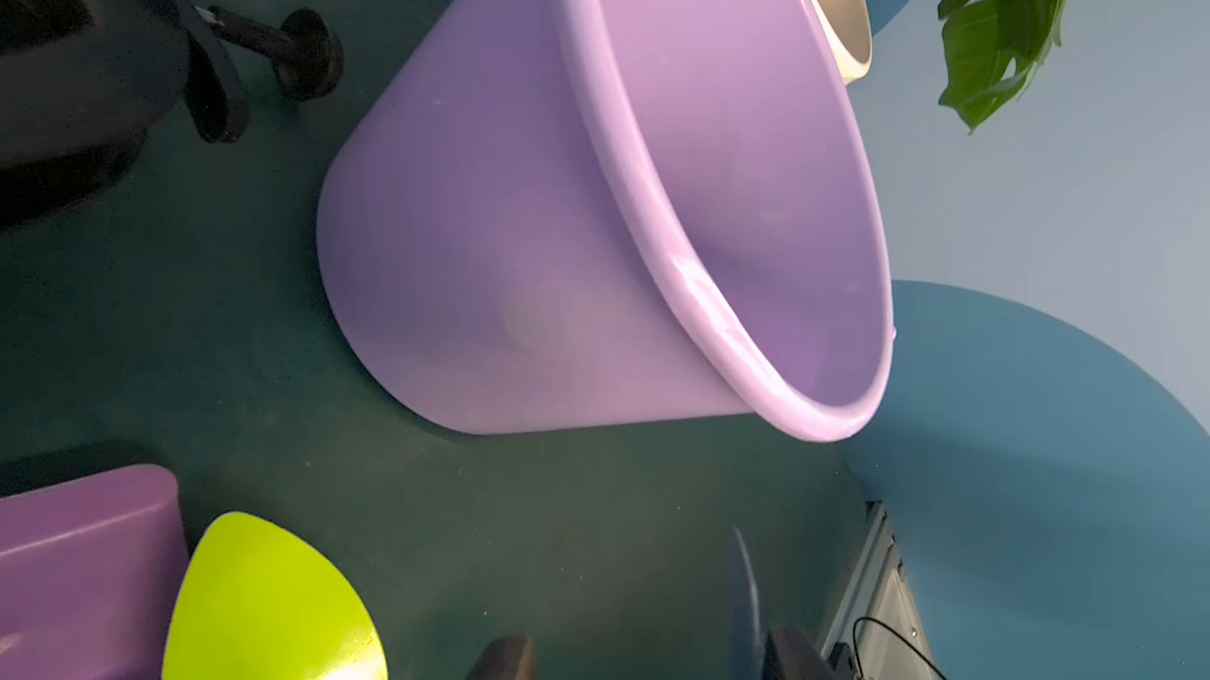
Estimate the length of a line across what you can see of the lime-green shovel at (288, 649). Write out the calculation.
True span: about 6.7 cm
Opposite edges: (166, 649), (381, 649)
Span in pixels = 381 - 166 = 215 px
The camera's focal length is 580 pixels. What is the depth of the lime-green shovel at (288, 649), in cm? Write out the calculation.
Depth = focal length * true span / span in pixels = 580 * 6.7 / 215 = 18.1 cm
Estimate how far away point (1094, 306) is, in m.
0.554
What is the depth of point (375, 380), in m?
0.246
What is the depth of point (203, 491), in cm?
19.3
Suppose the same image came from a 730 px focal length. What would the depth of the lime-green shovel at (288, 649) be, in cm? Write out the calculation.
Depth = focal length * true span / span in pixels = 730 * 6.7 / 215 = 22.7 cm
